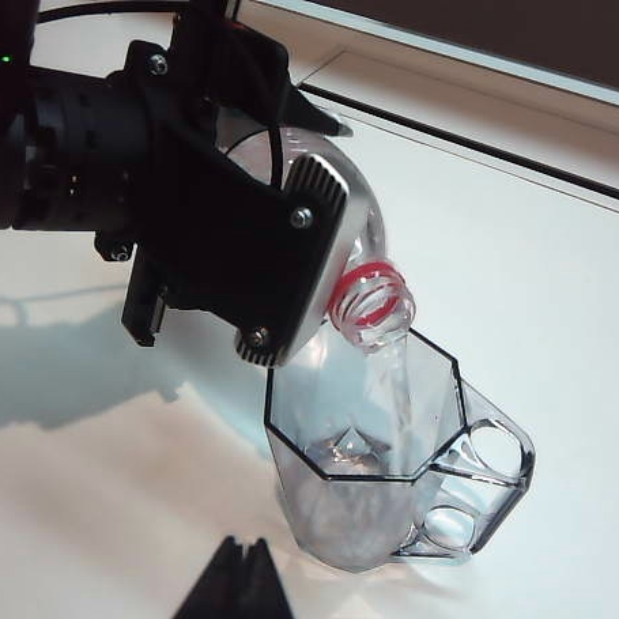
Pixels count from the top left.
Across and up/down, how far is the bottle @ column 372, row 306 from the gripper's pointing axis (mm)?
Right 30 mm, down 30 mm
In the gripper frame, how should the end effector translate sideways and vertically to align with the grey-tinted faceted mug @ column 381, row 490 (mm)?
Right 34 mm, down 84 mm
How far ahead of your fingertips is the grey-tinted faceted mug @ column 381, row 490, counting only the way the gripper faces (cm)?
9.5 cm
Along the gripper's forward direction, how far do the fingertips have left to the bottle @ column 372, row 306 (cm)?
13.3 cm
